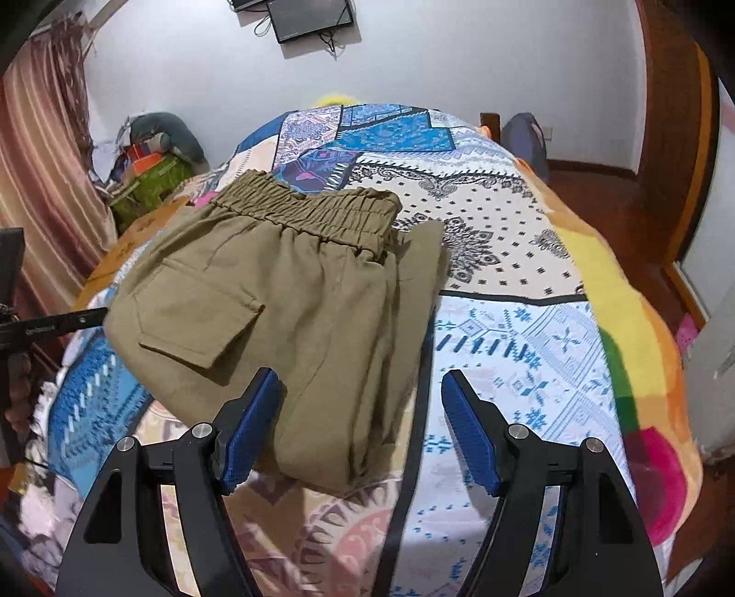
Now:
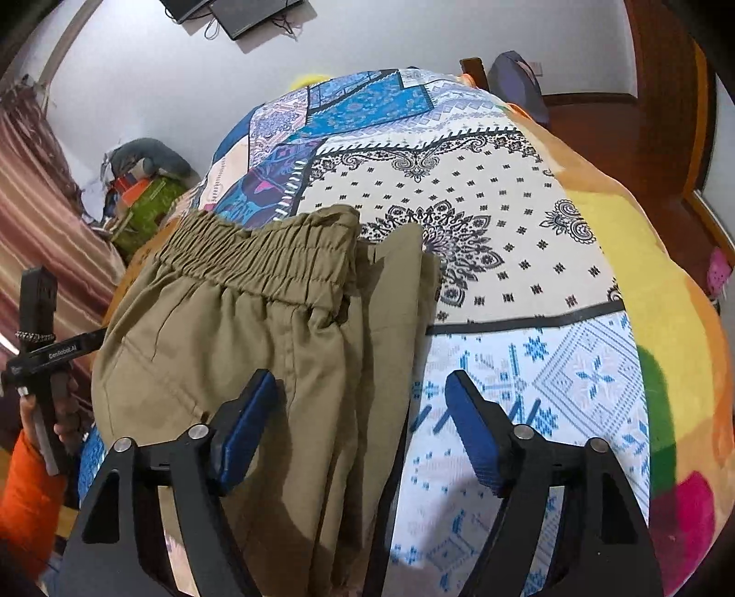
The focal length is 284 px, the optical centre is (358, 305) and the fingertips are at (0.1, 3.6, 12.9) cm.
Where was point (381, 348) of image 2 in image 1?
[407, 292]
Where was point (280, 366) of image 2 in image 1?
[331, 282]
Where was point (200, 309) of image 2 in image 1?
[263, 237]
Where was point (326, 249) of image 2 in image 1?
[377, 213]
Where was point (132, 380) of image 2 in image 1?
[175, 288]
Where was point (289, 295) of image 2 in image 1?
[344, 238]
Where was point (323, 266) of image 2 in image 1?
[373, 224]
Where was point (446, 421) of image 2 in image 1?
[463, 344]
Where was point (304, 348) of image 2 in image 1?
[353, 271]
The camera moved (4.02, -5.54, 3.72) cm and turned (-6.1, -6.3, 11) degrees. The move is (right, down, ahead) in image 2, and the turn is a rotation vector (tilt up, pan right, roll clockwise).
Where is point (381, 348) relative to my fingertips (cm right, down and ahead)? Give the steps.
Match in image 1: (407, 292)
Lens distortion: small
With the camera's turn undone = (407, 292) rotated by (6.1, 6.3, -11) degrees = (434, 248)
Shift in y = 248 - 348 = -100 px
Pixels from centre = 248 - 305 = -57 px
Depth = (focal length * move down - pixels from centre * move ahead) / shift = (284 * (-5.54) - (-57) * 3.72) / (-100) = (-1573.36 - (-212.04)) / (-100) = -1361.32 / (-100) = 13.6 cm
Right of the camera = (x - centre x) * depth / focal length = (381 - 358) * 13.6 / 284 = 1.1 cm
Down from the camera = (y - centre y) * depth / focal length = (348 - 305) * 13.6 / 284 = 2.1 cm
Offset = (right, down, depth) - fingertips = (1.1, 2.1, 13.6) - (0.1, 3.6, 12.9) = (1.0, -1.5, 0.7) cm
Between the fingers? maybe
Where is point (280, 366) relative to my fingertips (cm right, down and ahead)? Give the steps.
Match in image 1: (331, 282)
Lens distortion: small
With the camera's turn undone = (331, 282) rotated by (6.1, 6.3, -11) degrees = (355, 254)
Shift in y = 254 - 366 = -112 px
Pixels from centre = 254 - 305 = -51 px
Depth = (focal length * move down - pixels from centre * move ahead) / shift = (284 * (-5.54) - (-51) * 3.72) / (-112) = (-1573.36 - (-189.72)) / (-112) = -1383.64 / (-112) = 12.4 cm
Right of the camera ~ -3.5 cm
Down from the camera ~ 2.8 cm
Offset = (right, down, depth) - fingertips = (-3.5, 2.8, 12.4) - (0.1, 3.6, 12.9) = (-3.6, -0.8, -0.5) cm
Between the fingers? maybe
